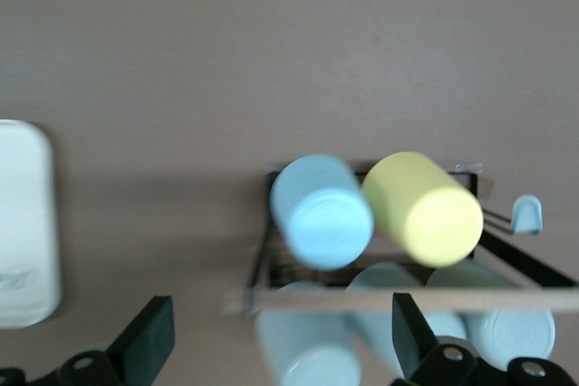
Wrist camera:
Query: Between the yellow cup located at (424, 210) and the light blue cup located at (322, 216), which sits closer to the tool tip?
Result: The light blue cup.
